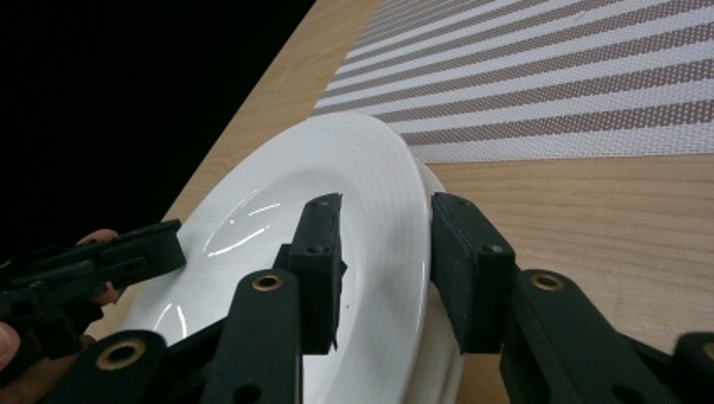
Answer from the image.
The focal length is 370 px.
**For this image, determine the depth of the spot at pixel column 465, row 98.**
226 mm

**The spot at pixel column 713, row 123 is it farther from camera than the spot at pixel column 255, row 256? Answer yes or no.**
no

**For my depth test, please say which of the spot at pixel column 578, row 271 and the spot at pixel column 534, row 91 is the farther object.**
the spot at pixel column 534, row 91

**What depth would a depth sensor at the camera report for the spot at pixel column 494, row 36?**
243 mm

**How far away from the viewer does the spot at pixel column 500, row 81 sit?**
215 mm

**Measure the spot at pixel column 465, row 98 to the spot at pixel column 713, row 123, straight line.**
118 mm

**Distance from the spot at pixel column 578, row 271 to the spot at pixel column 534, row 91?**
105 mm

